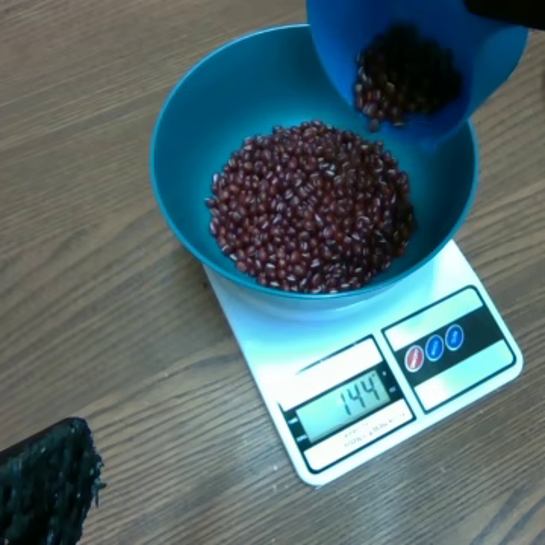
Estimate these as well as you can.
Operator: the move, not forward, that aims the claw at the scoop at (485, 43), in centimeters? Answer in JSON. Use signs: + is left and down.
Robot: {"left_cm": -4.9, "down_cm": -7.0}
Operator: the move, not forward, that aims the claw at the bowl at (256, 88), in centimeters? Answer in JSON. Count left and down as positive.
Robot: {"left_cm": 4.9, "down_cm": -4.2}
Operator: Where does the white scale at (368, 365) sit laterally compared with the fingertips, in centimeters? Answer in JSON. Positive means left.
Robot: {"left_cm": -1.9}
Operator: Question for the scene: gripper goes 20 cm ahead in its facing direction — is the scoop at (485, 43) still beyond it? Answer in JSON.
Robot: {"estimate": false}
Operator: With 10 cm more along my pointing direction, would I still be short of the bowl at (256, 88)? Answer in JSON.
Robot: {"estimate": true}
